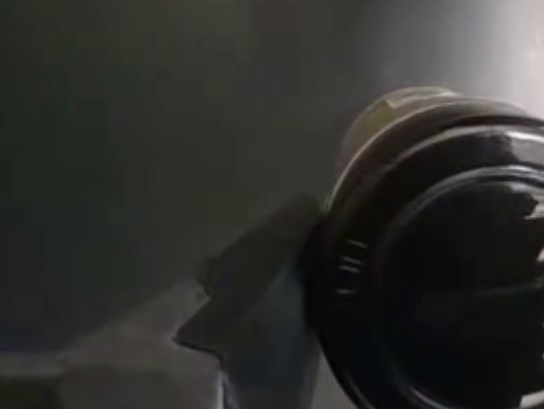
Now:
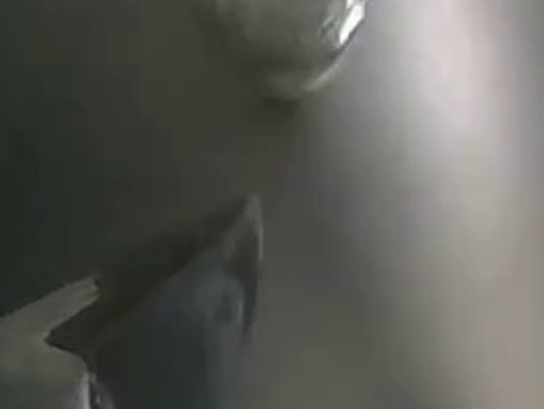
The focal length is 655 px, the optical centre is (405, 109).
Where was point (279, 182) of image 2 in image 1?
hidden
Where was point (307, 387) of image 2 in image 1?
out of view
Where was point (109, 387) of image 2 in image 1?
on the gripper
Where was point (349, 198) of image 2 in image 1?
hidden
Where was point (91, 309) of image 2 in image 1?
on the gripper
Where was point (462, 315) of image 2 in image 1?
out of view
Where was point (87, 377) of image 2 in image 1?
on the gripper
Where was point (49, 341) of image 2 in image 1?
on the gripper
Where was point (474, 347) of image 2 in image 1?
out of view
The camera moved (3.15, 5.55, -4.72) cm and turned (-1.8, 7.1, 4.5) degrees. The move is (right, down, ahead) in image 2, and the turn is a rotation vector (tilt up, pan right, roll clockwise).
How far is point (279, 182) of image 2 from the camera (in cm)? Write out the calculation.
Match in image 1: hidden, so can't triangulate
Estimated depth ≈ 27.3 cm
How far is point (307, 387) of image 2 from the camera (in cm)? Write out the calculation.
Match in image 1: out of view, so can't triangulate
Estimated depth ≈ 27.3 cm
